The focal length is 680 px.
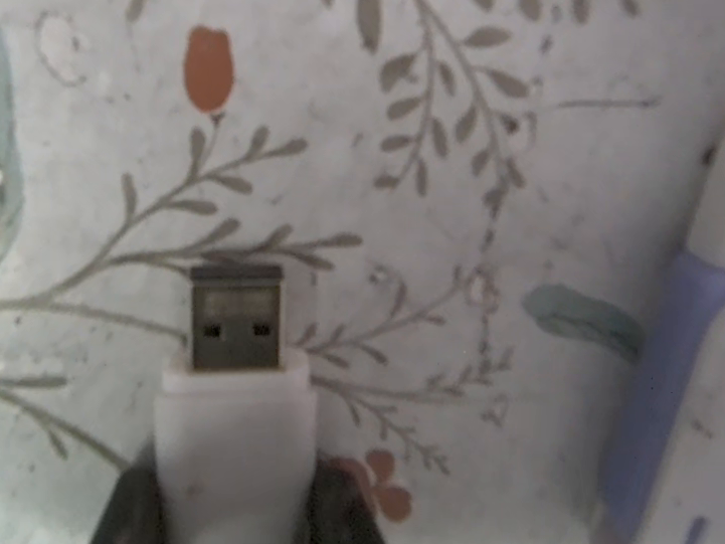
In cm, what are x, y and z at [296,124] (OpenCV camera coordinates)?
(-0.8, -1.7, 8.2)

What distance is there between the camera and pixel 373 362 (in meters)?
0.10

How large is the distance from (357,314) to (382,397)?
0.01 meters

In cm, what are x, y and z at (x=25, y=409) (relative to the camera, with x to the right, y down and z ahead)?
(-4.7, 1.8, 9.2)

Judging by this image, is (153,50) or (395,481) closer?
(153,50)

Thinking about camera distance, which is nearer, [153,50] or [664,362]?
[153,50]

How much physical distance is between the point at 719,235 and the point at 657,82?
0.02 m

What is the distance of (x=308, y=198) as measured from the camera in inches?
3.40

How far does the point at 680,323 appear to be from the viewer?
98 mm

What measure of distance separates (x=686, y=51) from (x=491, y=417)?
53mm

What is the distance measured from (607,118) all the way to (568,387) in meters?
0.04

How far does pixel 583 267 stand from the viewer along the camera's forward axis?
0.10 meters

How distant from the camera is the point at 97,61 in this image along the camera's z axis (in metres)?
0.07

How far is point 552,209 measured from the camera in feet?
0.31

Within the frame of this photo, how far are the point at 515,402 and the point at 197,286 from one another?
5.0cm

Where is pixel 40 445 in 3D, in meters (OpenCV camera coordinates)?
(-0.046, 0.023, 0.095)

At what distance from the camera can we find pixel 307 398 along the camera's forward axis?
9.3cm

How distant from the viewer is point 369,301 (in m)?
0.10

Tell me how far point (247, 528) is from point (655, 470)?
5.5 centimetres

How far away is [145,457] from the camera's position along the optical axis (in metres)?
0.10
